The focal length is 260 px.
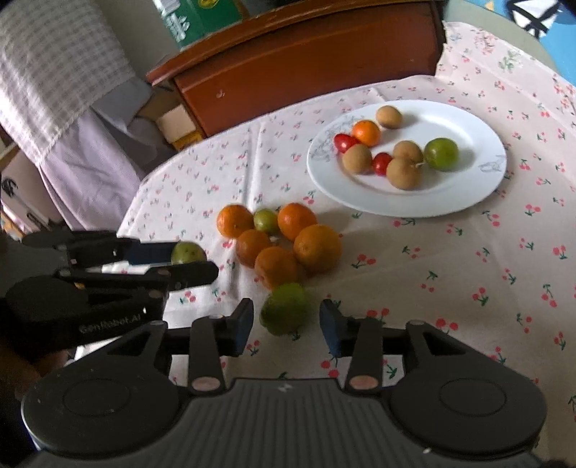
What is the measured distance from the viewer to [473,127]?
0.705ft

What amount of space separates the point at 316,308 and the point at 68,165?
2.158 ft

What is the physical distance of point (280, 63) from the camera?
1.132 ft

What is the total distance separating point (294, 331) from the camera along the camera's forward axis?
17.1 centimetres

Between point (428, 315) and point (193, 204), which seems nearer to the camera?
point (428, 315)

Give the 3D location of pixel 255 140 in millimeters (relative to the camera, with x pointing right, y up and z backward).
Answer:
(-43, 148, -372)

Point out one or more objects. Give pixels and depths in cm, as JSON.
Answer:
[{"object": "plate", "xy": [468, 202], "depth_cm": 16.5}]

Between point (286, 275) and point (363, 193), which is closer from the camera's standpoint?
point (286, 275)

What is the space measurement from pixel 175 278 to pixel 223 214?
3.68 inches

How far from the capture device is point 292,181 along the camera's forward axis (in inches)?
10.94

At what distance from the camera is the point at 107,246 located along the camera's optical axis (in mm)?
168

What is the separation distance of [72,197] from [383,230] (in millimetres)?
704

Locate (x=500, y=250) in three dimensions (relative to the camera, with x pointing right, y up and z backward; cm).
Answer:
(15.3, -0.6, -14.4)

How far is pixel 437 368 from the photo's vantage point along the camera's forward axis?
0.057 m

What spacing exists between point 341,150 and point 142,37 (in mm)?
794

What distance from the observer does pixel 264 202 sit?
0.887 ft

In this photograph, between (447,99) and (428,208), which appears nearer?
(428,208)

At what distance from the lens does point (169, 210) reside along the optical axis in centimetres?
34.2
